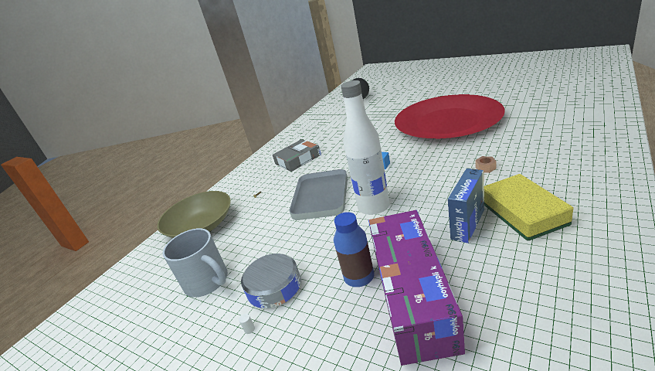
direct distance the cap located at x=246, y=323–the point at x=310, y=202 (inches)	12
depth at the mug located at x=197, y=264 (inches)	23
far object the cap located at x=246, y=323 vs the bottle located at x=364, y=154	bottle
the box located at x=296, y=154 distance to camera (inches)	36
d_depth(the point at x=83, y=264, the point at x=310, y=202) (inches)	67
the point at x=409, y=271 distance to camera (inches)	18
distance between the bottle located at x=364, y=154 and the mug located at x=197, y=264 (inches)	12
